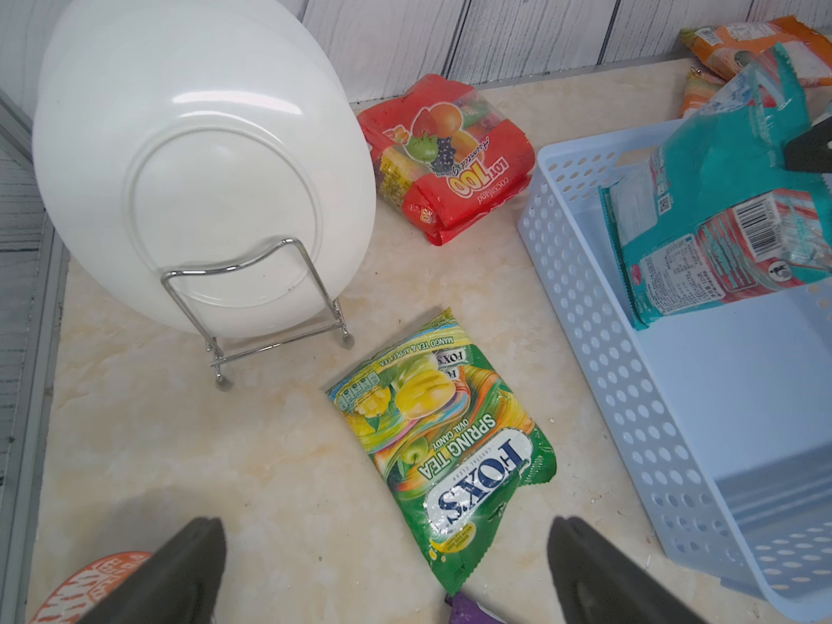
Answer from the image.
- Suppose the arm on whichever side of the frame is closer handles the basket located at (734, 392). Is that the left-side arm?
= no
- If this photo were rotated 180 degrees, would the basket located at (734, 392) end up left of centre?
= yes
